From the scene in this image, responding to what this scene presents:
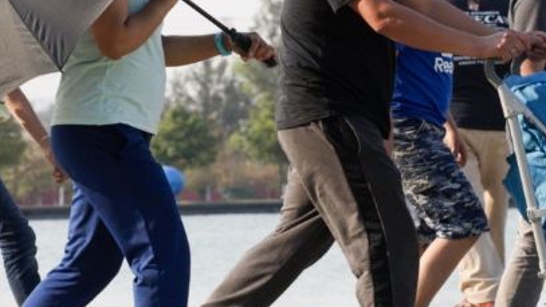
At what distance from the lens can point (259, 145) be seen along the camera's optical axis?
7937cm

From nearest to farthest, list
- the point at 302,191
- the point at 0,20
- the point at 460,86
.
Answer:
1. the point at 0,20
2. the point at 302,191
3. the point at 460,86

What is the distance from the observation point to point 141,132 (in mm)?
5318

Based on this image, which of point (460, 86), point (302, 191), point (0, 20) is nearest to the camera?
point (0, 20)

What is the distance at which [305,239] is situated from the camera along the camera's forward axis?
6043 mm

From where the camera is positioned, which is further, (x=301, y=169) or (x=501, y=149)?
(x=501, y=149)

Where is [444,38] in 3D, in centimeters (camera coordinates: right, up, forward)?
(50, 34, 555)

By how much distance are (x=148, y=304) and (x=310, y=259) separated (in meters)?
1.06

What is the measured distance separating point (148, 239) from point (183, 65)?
32.5 inches

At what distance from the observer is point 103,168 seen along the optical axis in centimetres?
520

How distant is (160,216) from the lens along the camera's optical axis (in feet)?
16.9

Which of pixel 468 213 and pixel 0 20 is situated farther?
pixel 468 213

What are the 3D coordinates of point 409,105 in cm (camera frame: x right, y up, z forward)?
(47, 16, 645)

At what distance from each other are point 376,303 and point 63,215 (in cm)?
4363

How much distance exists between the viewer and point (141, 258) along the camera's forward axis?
5.18 metres

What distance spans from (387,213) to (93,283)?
2.88 feet

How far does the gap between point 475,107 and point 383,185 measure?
3.72m

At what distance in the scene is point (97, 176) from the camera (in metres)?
5.20

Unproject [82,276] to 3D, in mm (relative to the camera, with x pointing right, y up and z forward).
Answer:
(-542, -351, 5447)

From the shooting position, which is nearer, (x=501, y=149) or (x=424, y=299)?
(x=424, y=299)

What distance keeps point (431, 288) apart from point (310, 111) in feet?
4.55

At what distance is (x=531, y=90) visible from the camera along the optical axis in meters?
5.84

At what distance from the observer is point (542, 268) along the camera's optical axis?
5.76 metres
